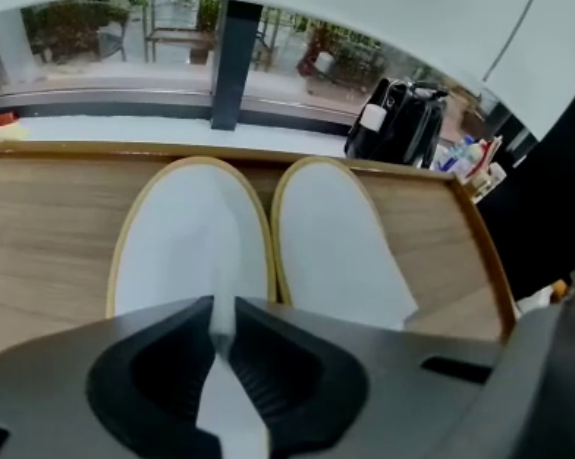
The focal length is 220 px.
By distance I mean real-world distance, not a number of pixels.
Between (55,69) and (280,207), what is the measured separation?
1.046 metres

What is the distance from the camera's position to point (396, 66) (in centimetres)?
80.1

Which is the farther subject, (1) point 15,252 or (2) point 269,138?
(2) point 269,138

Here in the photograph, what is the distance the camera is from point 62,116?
39.2 cm

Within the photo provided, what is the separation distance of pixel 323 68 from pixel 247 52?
49.8cm

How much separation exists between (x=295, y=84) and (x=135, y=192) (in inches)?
34.20

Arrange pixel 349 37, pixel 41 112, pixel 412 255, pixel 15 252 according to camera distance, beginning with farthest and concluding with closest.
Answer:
pixel 349 37, pixel 41 112, pixel 412 255, pixel 15 252

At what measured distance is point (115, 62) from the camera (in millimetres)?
484

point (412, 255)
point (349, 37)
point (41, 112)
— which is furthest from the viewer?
point (349, 37)

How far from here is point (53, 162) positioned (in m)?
0.115

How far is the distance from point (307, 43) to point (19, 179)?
0.931 m

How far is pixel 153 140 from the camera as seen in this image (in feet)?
1.646

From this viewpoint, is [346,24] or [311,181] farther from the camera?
[346,24]

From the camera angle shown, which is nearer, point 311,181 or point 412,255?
point 311,181

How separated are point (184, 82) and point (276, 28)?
38.3 centimetres

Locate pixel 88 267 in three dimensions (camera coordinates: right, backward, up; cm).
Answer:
(-13.0, -11.2, -3.3)

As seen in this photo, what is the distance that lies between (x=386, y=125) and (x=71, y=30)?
43.45 inches

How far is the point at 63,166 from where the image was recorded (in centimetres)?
11.9

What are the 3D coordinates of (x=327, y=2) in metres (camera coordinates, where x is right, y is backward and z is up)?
(0.120, -0.325, 0.446)

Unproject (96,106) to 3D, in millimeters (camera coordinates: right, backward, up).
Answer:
(-554, -426, 361)

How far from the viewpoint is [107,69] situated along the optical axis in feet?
1.576

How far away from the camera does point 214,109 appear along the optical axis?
0.530 metres

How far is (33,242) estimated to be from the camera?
9.6cm
